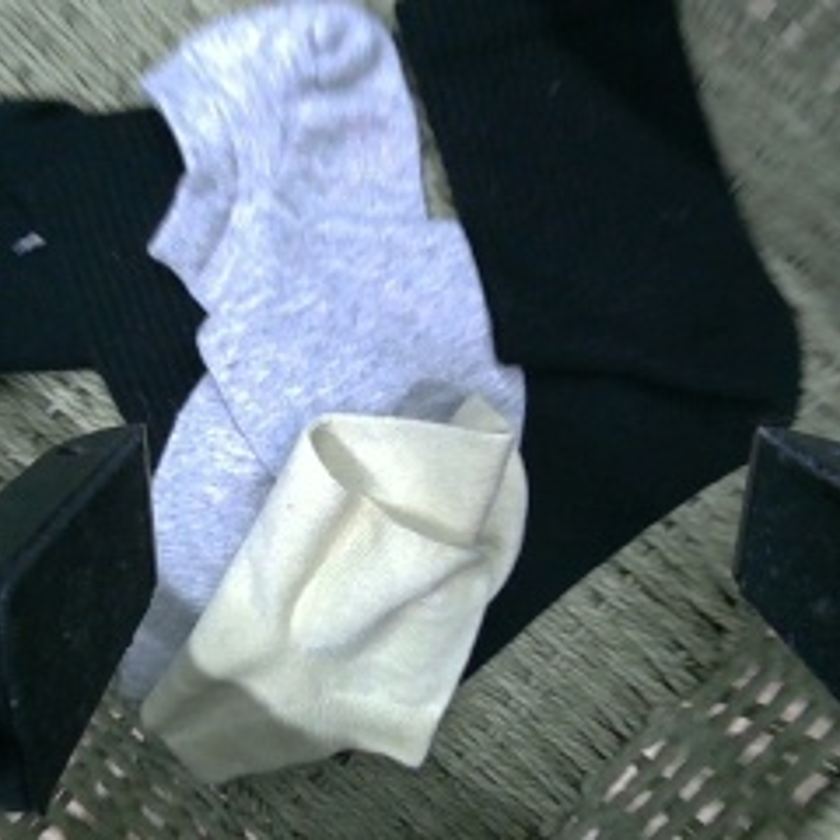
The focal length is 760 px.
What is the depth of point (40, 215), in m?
0.20
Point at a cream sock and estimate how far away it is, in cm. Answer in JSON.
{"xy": [355, 593], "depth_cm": 17.2}
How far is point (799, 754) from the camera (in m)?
0.16
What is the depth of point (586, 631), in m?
0.21
